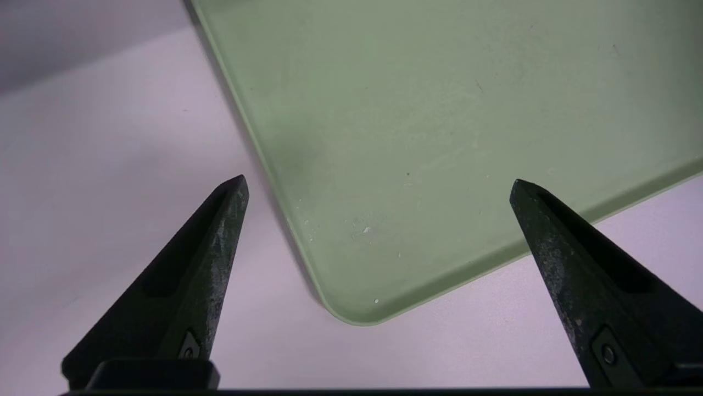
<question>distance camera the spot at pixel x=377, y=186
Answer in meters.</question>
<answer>The camera is 0.246 meters from the spot at pixel x=377, y=186.</answer>
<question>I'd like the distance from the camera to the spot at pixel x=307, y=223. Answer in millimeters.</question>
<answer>I'd estimate 241 millimeters.</answer>
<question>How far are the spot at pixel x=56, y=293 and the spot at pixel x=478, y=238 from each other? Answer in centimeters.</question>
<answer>Around 28.6 centimeters.</answer>
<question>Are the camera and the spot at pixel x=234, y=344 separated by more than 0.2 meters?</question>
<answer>Yep</answer>
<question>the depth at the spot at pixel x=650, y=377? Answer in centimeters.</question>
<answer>Estimated at 6.4 centimeters.</answer>
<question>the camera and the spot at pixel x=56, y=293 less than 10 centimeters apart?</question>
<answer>Nope</answer>
